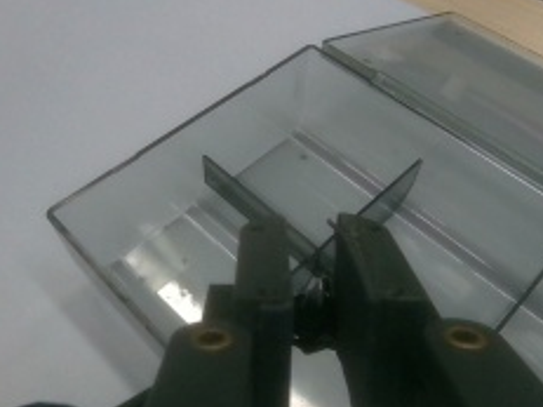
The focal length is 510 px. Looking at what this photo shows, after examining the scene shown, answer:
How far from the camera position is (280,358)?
74mm

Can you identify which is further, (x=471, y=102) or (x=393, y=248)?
(x=471, y=102)

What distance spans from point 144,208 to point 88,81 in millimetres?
105

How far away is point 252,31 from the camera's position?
287 mm

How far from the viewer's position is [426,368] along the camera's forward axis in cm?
6.9

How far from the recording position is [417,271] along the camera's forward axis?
0.195 m

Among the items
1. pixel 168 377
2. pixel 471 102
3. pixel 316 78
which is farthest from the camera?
pixel 471 102

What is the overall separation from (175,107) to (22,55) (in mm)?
92

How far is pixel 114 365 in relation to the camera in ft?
0.574

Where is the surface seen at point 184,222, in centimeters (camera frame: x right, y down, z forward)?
(-3.5, 0.8, 20.7)

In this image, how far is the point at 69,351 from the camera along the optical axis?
0.177 m

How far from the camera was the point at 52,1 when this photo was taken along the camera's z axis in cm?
29.8

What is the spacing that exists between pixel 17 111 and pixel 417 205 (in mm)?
191

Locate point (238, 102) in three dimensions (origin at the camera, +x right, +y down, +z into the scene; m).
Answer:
(-0.012, -0.038, 0.193)

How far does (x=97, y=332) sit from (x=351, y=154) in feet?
0.421

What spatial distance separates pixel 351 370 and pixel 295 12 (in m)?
0.254

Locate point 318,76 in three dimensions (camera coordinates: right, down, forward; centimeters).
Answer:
(2.0, -5.3, 21.8)

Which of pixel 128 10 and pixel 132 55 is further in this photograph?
pixel 128 10

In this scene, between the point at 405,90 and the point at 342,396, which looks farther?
the point at 405,90

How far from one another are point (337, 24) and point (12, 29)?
180 mm

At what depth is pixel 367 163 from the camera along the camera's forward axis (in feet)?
0.740

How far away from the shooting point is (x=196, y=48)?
10.87 inches

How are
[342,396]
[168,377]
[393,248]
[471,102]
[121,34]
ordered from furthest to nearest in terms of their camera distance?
[121,34]
[471,102]
[342,396]
[393,248]
[168,377]
